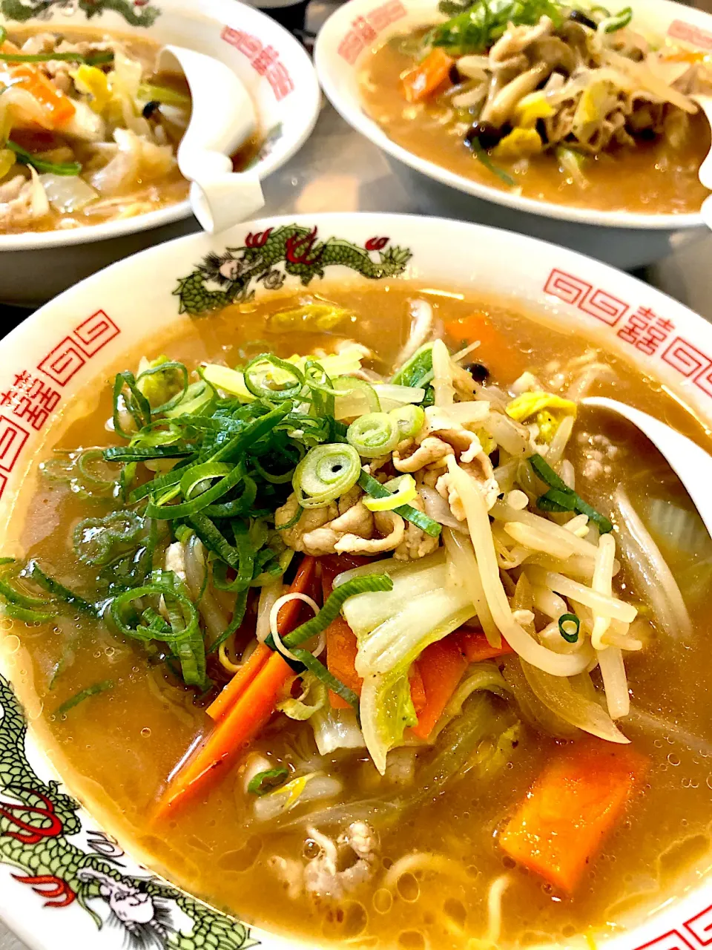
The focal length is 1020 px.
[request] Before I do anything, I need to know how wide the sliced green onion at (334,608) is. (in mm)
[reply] roughly 5 mm
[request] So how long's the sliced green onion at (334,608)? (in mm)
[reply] roughly 35 mm
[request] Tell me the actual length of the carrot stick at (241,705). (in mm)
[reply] roughly 77 mm
